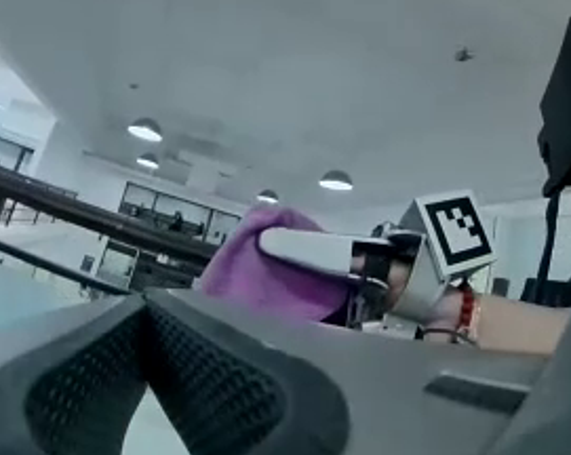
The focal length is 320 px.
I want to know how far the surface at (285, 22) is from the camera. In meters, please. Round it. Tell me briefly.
3.3 m or so.
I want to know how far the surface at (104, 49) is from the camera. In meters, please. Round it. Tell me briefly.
3.7 m or so.
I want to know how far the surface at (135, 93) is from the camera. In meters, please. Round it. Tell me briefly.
4.9 m or so.
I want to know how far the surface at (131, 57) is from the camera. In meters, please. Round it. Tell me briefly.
3.9 m or so.
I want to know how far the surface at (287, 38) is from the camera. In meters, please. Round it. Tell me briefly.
3.6 m or so.
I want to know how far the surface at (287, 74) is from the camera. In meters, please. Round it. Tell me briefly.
4.3 m or so.
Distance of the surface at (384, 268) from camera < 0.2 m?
No.
